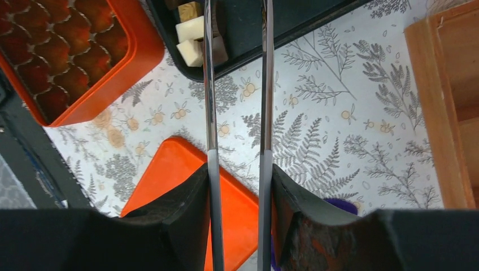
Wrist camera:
| jaw tips to the wooden divided crate at <448, 98> forward along the tool axis | 6.6 cm |
| estimated depth of the black tray at <301, 15> | 25.1 cm |
| the orange box at <145, 52> approach-axis distance ahead of gripper | 16.3 cm |
| left or right from the jaws to the black tray at <301, 15> | right |
| remaining stroke from the jaw tips to the fern-printed table covering at <351, 144> | 8.4 cm |
| the fern-printed table covering at <351, 144> horizontal side vs hand | right |
